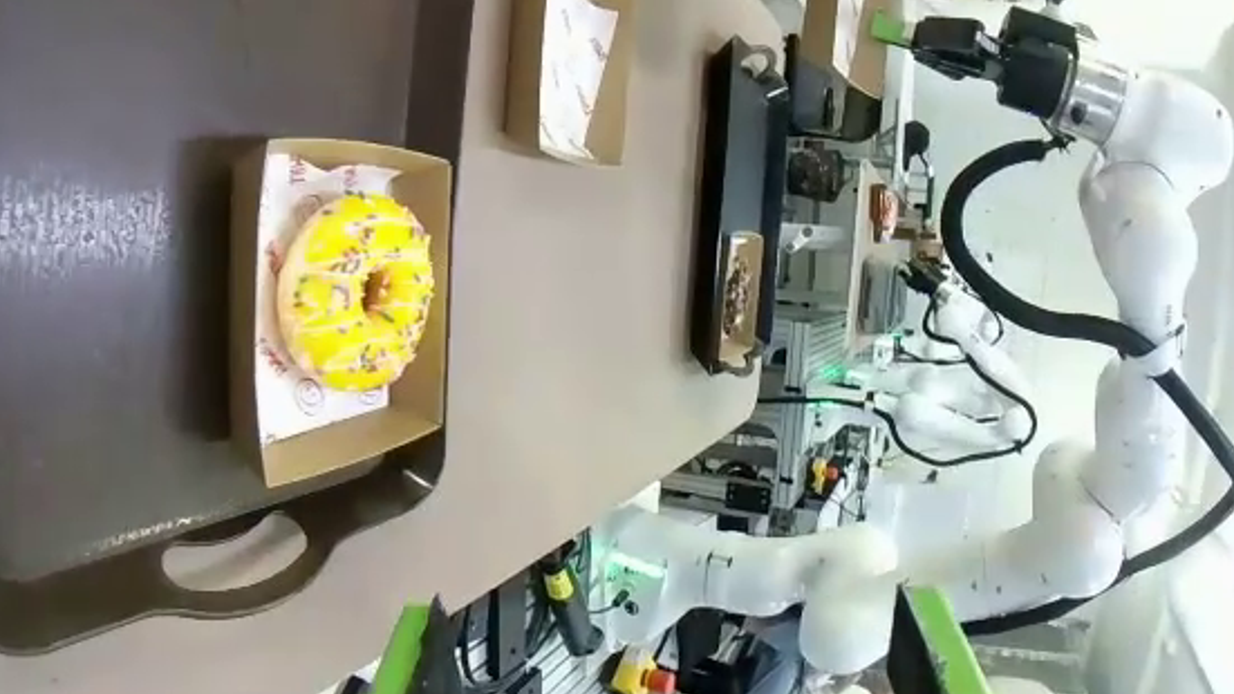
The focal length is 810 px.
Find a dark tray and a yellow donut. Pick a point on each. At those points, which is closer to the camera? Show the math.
Dark tray: pixel (81, 70), depth ~ 23.4 cm
Yellow donut: pixel (352, 292), depth ~ 35.1 cm
Compare the depths: 23.4 < 35.1
Closer to the camera: dark tray
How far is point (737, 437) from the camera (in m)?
2.701
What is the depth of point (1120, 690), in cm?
400.6
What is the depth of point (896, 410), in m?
3.086
